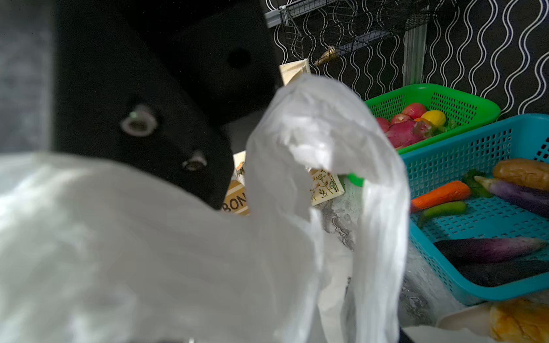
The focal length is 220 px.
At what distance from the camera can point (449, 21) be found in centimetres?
57.5

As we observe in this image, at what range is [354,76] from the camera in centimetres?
69.4

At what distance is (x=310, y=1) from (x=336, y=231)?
0.52m

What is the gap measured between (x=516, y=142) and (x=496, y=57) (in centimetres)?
17.8

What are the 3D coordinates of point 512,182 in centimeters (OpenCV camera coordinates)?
(44.7, 1.9, 44.7)

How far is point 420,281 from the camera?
1.264 feet

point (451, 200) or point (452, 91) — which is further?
point (452, 91)

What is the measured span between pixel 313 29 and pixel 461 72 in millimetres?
391

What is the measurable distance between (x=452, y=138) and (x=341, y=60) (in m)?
0.35

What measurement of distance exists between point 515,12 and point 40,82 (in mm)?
708

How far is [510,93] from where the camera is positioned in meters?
0.50

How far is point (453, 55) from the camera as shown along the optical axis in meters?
0.59

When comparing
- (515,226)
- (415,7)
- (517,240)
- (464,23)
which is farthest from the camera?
(464,23)

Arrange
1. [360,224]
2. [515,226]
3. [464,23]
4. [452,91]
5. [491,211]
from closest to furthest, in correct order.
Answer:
[360,224]
[515,226]
[491,211]
[464,23]
[452,91]

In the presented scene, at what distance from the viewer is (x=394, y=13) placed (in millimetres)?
528

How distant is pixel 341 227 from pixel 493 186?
29.4 centimetres

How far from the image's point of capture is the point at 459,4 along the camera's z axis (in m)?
0.54

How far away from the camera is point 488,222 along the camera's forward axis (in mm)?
428

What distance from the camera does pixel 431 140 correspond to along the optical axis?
49.2cm

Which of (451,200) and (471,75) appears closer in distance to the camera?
(451,200)

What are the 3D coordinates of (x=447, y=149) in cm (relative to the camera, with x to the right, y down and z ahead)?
(34.7, -4.2, 46.7)

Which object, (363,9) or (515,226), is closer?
(515,226)

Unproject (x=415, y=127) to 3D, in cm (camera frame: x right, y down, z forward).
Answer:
(33.1, -9.8, 54.1)
